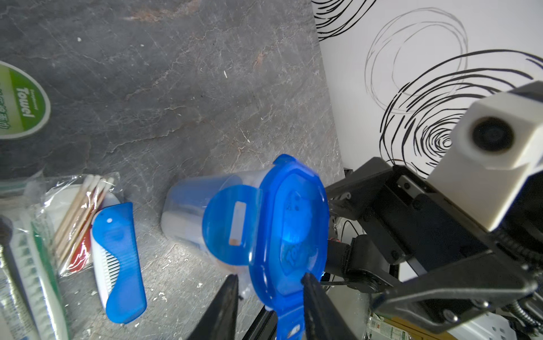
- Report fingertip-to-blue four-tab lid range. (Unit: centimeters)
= 1.7
